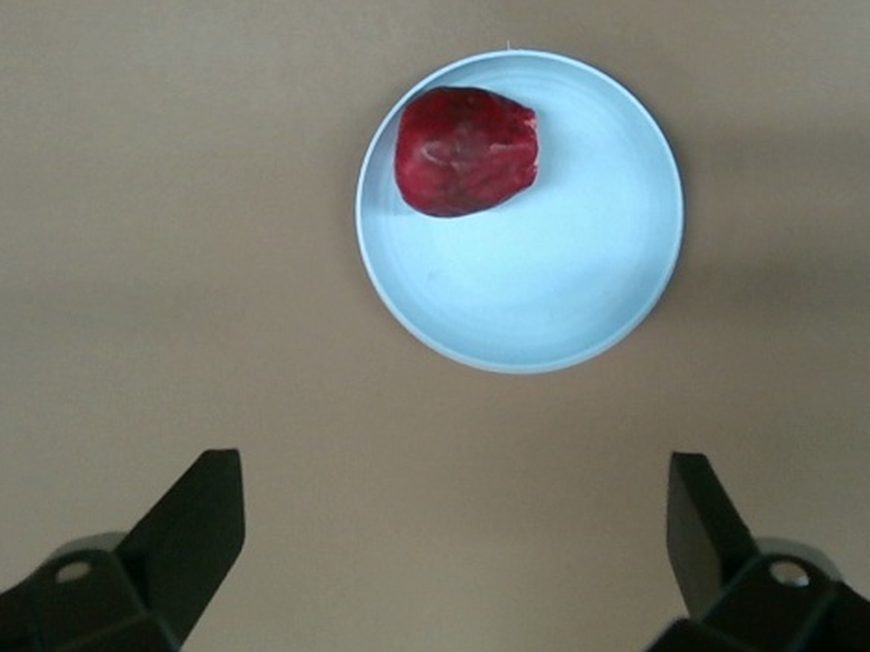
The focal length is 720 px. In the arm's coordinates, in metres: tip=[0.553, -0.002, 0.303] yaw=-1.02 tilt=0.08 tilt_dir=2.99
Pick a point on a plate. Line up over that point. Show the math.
Plate: pixel (528, 285)
Spot straight below the gripper: (509, 250)
Error right in the picture ≈ 0.013 m
Error up in the picture ≈ -0.023 m
Picture right, in the arm's axes = (cos(yaw), sin(yaw)) = (cos(-1.02), sin(-1.02)) = (0.523, -0.852)
Picture up, in the arm's axes = (-sin(yaw), cos(yaw)) = (0.852, 0.523)
Move = error right · picture right + error up · picture up = 0.013 · (0.523, -0.852) + (-0.023) · (0.852, 0.523) = (-0.013, -0.023) m
Target = tip + move = (0.553, -0.002) + (-0.013, -0.023) = (0.540, -0.025) m
Length of the move = √((-0.013)² + (-0.023)²) = 0.026 m
Lined up already (within 0.02 m)? 0.026 ≥ 0.02, so no
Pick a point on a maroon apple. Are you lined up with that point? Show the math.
Maroon apple: pixel (467, 149)
Spot straight below the gripper: (509, 250)
Error right in the picture ≈ -0.016 m
Error up in the picture ≈ 0.068 m
Picture right, in the arm's axes = (cos(yaw), sin(yaw)) = (cos(-1.02), sin(-1.02)) = (0.523, -0.852)
Picture up, in the arm's axes = (-sin(yaw), cos(yaw)) = (0.852, 0.523)
Move = error right · picture right + error up · picture up = -0.016 · (0.523, -0.852) + 0.068 · (0.852, 0.523) = (0.050, 0.049) m
Target = tip + move = (0.553, -0.002) + (0.050, 0.049) = (0.603, 0.047) m
Length of the move = √(0.050² + 0.049²) = 0.070 m
Lined up (within 0.02 m)? 0.070 ≥ 0.02, so no
